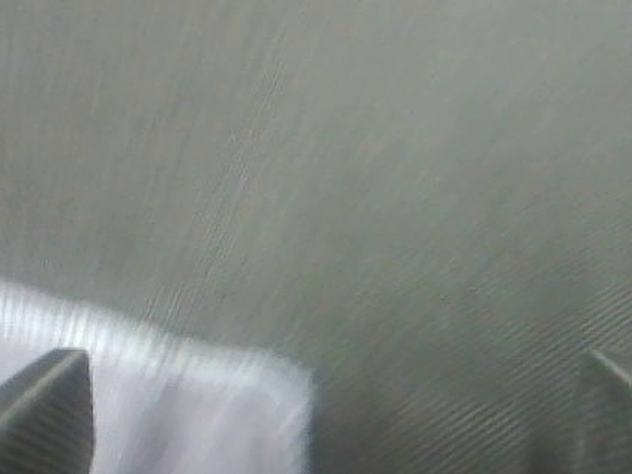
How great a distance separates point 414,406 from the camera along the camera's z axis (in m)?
0.216

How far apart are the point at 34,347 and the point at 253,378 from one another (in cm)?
5.8

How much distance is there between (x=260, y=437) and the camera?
0.199 m

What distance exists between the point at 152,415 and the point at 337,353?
0.184 ft

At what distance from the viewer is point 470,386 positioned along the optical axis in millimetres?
225

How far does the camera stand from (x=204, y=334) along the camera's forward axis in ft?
0.697

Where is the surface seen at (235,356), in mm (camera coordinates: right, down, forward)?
(-23, 34, 210)

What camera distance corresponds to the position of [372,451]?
206 mm

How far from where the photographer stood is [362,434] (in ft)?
0.682

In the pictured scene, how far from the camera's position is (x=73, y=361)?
4.41 inches

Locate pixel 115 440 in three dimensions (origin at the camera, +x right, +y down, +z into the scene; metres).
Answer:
(-0.050, 0.051, 0.189)

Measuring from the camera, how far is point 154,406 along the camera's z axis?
0.643 feet

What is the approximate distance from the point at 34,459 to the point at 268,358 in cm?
11.6

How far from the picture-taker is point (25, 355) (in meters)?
0.197

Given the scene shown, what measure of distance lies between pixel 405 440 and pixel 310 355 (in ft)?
0.117

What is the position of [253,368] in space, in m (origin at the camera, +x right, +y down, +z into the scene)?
(-0.018, 0.037, 0.210)

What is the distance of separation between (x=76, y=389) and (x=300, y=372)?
0.106 meters
